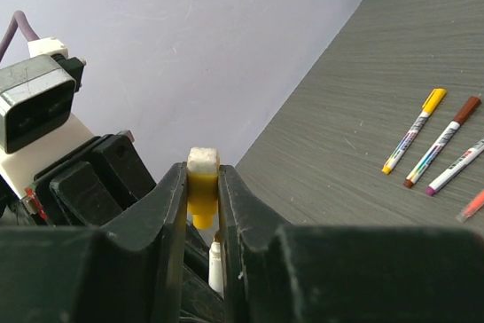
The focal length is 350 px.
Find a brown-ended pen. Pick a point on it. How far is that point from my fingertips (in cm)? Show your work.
Where the fingertips would meet: pixel (202, 171), depth ≈ 14.9 cm
Brown-ended pen: pixel (473, 101), depth ≈ 42.3 cm
Ahead = object depth - fingertip depth = 42.3 - 14.9 = 27.4 cm
Right of the fingertips ≈ 32.9 cm
Down from the fingertips ≈ -5.3 cm
Distance = √(ahead² + right² + down²) = √(27.4² + 32.9² + (-5.3)²) = 43.1 cm
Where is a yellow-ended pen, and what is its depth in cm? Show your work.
Location: (436, 95)
Opposite edges: (383, 172), (441, 88)
Apparent size = √((441 - 383)² + (172 - 88)²) = 102 px
True size ≈ 14.0 cm
Distance = focal length × true size / apparent size = 350 × 14.0 / 102 = 48.0 cm
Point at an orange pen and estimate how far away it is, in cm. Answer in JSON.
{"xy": [481, 199], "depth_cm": 35.3}
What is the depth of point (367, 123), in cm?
55.2
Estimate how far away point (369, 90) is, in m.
0.59
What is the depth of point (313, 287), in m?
0.03
